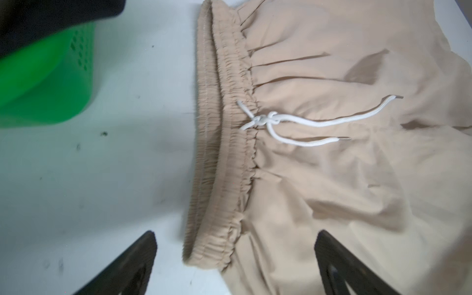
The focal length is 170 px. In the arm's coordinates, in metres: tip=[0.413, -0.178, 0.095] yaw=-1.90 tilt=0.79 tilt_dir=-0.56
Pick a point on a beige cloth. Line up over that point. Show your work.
Beige cloth: at (312, 59)
Going straight down, the gripper lands at: (217, 223)
Offset right in the picture: about 0.139 m
Offset up in the picture: about 0.208 m
Picture right, in the arm's axes = (cos(yaw), sin(yaw)) = (cos(-1.90), sin(-1.90)) = (-0.323, -0.946)
Picture up, in the arm's axes = (-sin(yaw), cos(yaw)) = (0.946, -0.323)
Move = offset right * picture right + offset up * picture up = 0.139 * (-0.323, -0.946) + 0.208 * (0.946, -0.323) = (0.152, -0.199) m
Target = tip + move = (0.413, -0.178) + (0.152, -0.199) = (0.565, -0.377) m
Length of the move = sqrt(0.152^2 + (-0.199)^2) = 0.250 m
Already lined up (within 0.02 m)? 0.250 >= 0.02, so no
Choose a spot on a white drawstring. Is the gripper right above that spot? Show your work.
White drawstring: at (261, 120)
Going straight down, the gripper lands at: (217, 223)
Offset right in the picture: about 0.049 m
Offset up in the picture: about 0.102 m
Picture right, in the arm's axes = (cos(yaw), sin(yaw)) = (cos(-1.90), sin(-1.90)) = (-0.323, -0.946)
Picture up, in the arm's axes = (-sin(yaw), cos(yaw)) = (0.946, -0.323)
Move = offset right * picture right + offset up * picture up = 0.049 * (-0.323, -0.946) + 0.102 * (0.946, -0.323) = (0.081, -0.079) m
Target = tip + move = (0.413, -0.178) + (0.081, -0.079) = (0.494, -0.257) m
Length of the move = sqrt(0.081^2 + (-0.079)^2) = 0.113 m
Lined up (within 0.02 m)? 0.113 >= 0.02, so no
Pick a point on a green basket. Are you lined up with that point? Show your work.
Green basket: at (40, 95)
Going straight down, the gripper lands at: (217, 223)
Offset right in the picture: about -0.133 m
Offset up in the picture: about 0.087 m
Picture right, in the arm's axes = (cos(yaw), sin(yaw)) = (cos(-1.90), sin(-1.90)) = (-0.323, -0.946)
Picture up, in the arm's axes = (-sin(yaw), cos(yaw)) = (0.946, -0.323)
Move = offset right * picture right + offset up * picture up = -0.133 * (-0.323, -0.946) + 0.087 * (0.946, -0.323) = (0.125, 0.098) m
Target = tip + move = (0.413, -0.178) + (0.125, 0.098) = (0.538, -0.080) m
Length of the move = sqrt(0.125^2 + 0.098^2) = 0.159 m
Lined up (within 0.02 m)? 0.159 >= 0.02, so no
